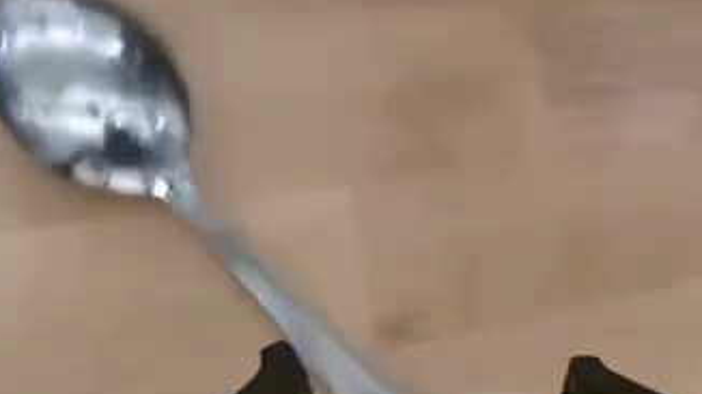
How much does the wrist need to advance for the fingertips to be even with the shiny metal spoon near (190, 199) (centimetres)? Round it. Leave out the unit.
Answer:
7
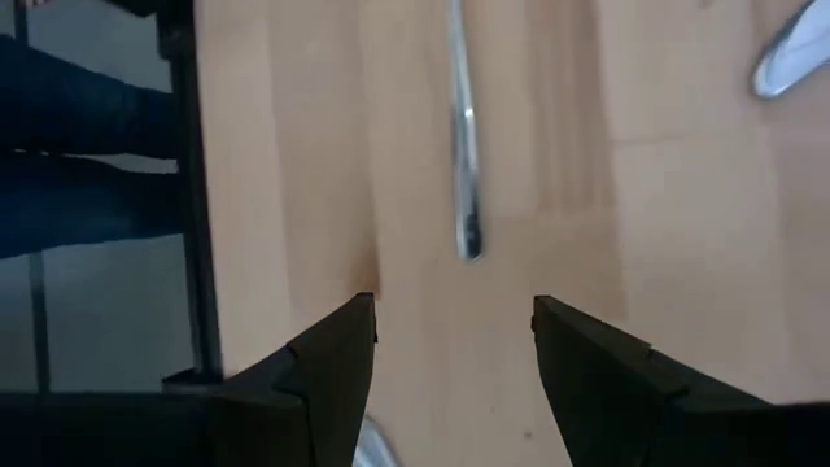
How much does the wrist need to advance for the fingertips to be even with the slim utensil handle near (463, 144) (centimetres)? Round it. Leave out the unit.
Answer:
7
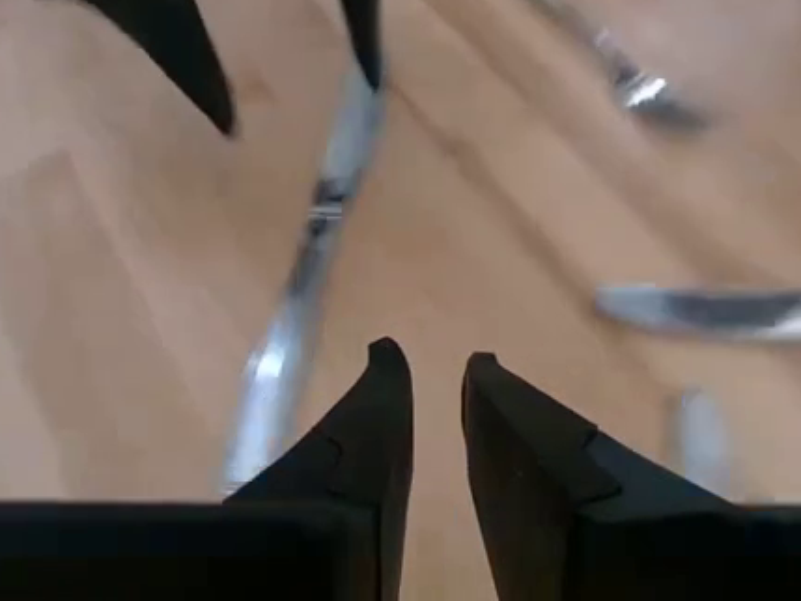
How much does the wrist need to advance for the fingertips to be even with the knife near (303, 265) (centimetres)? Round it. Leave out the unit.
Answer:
13
